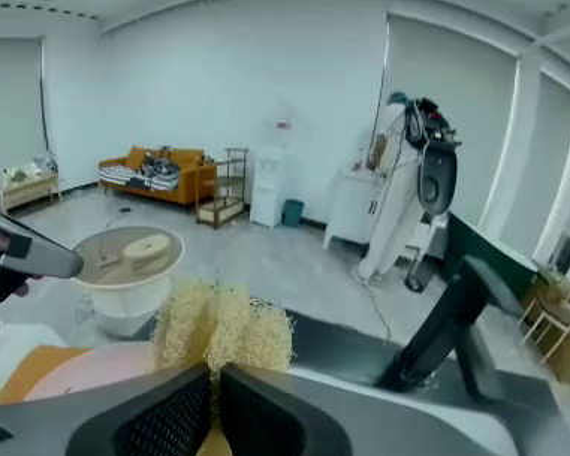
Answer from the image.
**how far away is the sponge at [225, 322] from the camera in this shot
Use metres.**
Roughly 0.10 meters

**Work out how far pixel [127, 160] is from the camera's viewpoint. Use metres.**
Roughly 2.64 meters

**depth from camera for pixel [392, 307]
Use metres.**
Roughly 1.67 meters

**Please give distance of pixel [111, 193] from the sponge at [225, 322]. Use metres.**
Roughly 3.55 meters

